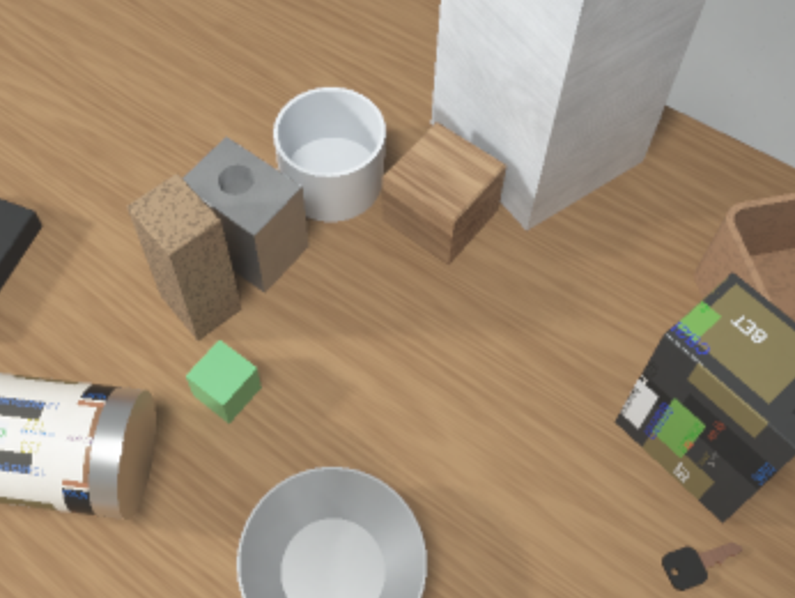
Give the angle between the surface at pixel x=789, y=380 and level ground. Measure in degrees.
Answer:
0
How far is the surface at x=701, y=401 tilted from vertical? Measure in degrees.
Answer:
0
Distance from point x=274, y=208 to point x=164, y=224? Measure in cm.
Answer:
7.4
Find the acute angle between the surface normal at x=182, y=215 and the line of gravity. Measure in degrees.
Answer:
0
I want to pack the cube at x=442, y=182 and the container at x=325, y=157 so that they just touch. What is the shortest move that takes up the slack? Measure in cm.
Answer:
1.3
